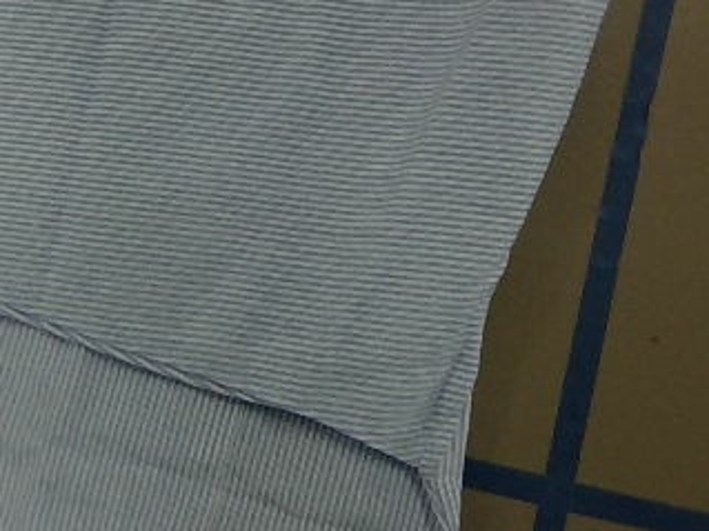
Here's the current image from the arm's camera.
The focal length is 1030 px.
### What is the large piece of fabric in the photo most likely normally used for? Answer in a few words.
Wearing as clothing

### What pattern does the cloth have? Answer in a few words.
Thin, narrow stripes

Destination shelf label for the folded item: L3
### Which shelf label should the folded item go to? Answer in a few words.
Shelf L3

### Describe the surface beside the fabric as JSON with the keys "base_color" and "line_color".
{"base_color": "brown", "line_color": "dark blue"}

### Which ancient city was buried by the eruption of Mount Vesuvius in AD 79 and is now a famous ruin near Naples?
The city was Pompeii.

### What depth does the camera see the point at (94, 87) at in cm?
34.9

